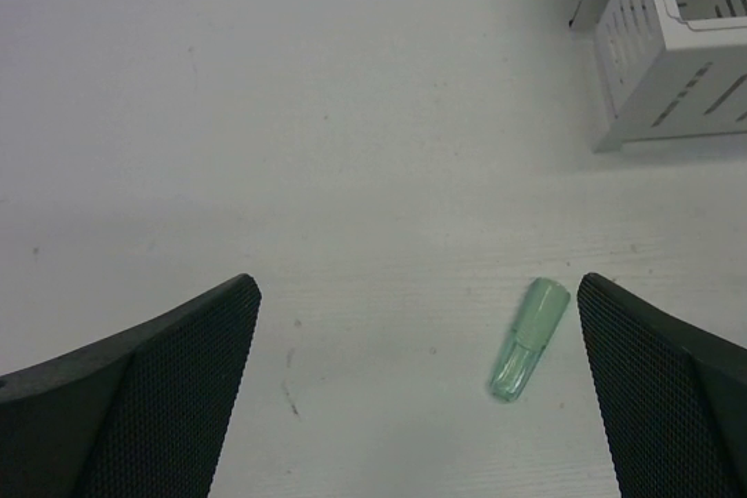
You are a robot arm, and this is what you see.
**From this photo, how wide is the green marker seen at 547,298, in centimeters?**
2.4 cm

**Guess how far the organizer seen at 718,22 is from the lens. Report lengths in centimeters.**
28.3 cm

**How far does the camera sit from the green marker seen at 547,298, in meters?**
0.359 m

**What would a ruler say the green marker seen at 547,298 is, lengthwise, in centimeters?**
8.4 cm

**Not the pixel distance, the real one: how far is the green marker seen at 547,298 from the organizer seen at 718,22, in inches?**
7.5 in

